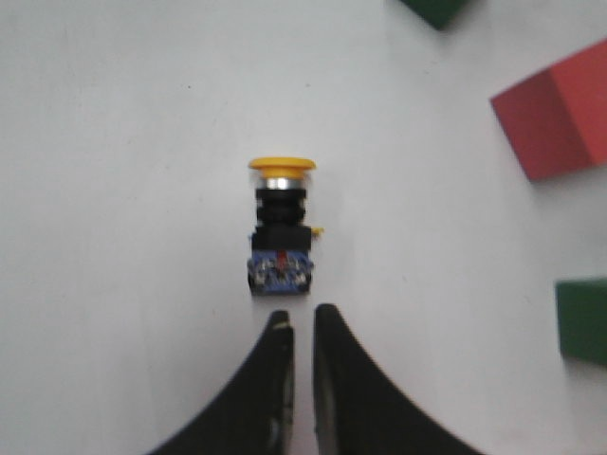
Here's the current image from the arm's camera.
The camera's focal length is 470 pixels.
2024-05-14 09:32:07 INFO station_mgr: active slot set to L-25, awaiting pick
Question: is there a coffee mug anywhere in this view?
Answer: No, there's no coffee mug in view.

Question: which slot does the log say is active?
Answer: The active slot in the log is L-25.

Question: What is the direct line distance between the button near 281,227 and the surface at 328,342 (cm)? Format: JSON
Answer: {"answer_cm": 14.7}

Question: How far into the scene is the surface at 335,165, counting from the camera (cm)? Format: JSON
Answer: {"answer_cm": 28.2}

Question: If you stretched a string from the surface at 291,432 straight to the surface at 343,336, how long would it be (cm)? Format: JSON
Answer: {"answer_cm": 3.3}

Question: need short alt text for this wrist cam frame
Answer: A small black part with a yellow-orange round top on a pale surface, with dark gripper fingers below and red and green blocks to the right.

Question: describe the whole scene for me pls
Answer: A small black part with a yellow-orange round top lies on a pale, slightly shiny surface. Two dark gripper fingers reach in from the bottom edge. A red block and two dark green ones are partly visible along the top and right.

